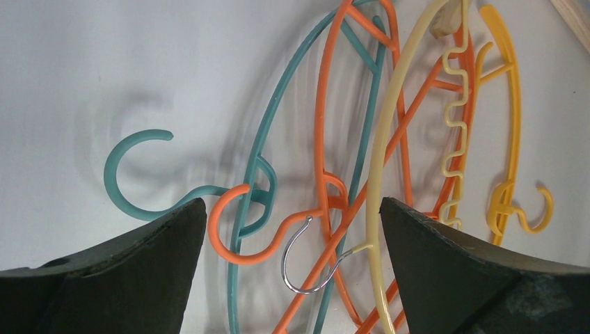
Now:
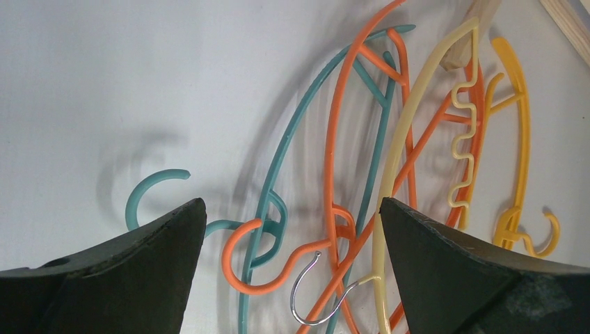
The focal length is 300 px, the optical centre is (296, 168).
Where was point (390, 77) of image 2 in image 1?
[380, 42]
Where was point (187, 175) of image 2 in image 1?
[170, 136]
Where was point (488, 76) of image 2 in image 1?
[477, 44]
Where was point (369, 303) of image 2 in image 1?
[365, 279]
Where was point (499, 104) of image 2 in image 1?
[489, 74]
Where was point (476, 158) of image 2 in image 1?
[469, 126]
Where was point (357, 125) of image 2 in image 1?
[348, 92]
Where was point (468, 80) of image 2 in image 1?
[458, 46]
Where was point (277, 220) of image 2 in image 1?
[267, 189]
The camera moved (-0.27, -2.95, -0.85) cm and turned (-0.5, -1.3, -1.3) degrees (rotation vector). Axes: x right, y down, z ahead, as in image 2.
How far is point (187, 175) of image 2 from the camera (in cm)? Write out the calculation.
Match in image 1: (170, 136)
Lens distortion: small
Without the rotation = (170, 136) rotated by (0.5, 1.3, 1.3) degrees = (179, 131)
Shift in y = 131 − 175 = -44 px
Pixels from centre = 131 − 168 = -37 px
Depth = (focal length × move down − pixels from centre × move ahead) / shift = (300 × (-2.95) − (-37) × (-0.85)) / (-44) = (-885 − 31.45) / (-44) = -916.45 / (-44) = 20.8 cm
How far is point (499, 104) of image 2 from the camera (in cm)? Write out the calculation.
Match in image 1: (489, 74)
Lens distortion: small
Without the rotation = (489, 74) rotated by (0.5, 1.3, 1.3) degrees = (501, 74)
Shift in y = 74 − 104 = -30 px
Pixels from centre = 74 − 168 = -94 px
Depth = (focal length × move down − pixels from centre × move ahead) / shift = (300 × (-2.95) − (-94) × (-0.85)) / (-30) = (-885 − 79.9) / (-30) = -964.9 / (-30) = 32.2 cm
